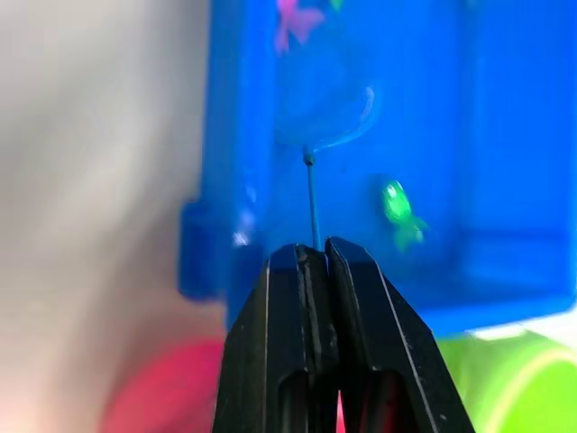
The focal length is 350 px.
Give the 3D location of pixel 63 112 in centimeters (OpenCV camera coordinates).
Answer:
(-8.8, -4.0, 13.6)

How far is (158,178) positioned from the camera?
152 millimetres

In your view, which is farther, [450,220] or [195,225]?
[450,220]

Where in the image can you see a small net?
[324,117]

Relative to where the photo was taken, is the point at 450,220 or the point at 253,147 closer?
the point at 253,147

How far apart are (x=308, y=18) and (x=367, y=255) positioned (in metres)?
0.14

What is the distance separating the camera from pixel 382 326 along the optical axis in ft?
0.20

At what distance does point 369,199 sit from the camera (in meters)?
0.19

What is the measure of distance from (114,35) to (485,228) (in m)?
0.23

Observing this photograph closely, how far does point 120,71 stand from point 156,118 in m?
0.02

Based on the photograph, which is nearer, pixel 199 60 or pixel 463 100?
pixel 199 60

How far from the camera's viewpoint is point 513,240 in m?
0.22

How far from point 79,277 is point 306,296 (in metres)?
0.11

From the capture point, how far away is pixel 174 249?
15.4 centimetres

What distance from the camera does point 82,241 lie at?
5.49 inches

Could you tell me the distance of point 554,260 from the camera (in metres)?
0.20

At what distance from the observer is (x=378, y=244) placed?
7.58 inches

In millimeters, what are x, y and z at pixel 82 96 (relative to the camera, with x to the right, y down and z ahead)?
(-82, -47, 139)
